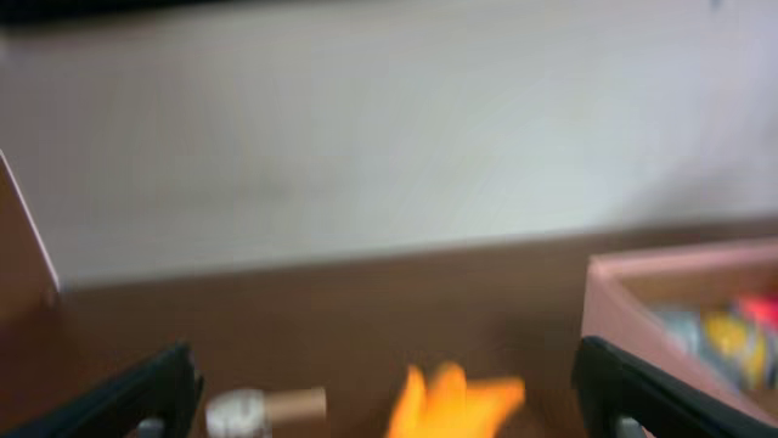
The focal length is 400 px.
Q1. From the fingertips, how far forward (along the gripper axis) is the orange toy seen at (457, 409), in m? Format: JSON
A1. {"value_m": 0.113}

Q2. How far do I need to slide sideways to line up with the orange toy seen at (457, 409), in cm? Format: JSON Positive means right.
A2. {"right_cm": 4.6}

